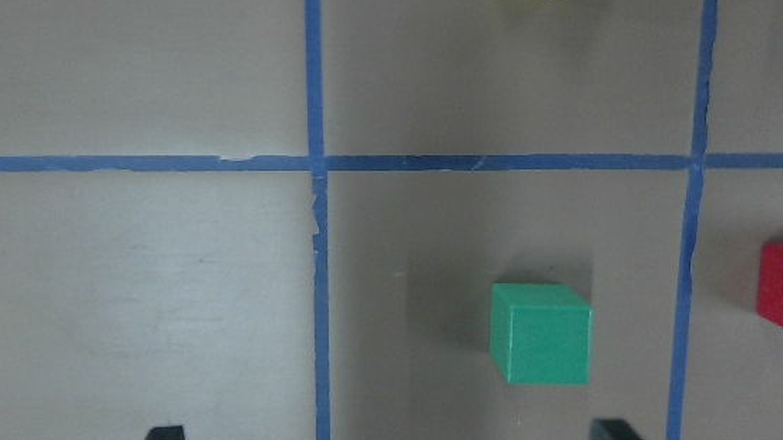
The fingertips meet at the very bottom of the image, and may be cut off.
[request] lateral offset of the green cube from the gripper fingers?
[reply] right: 10.8 centimetres
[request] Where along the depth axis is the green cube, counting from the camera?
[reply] 38.5 centimetres
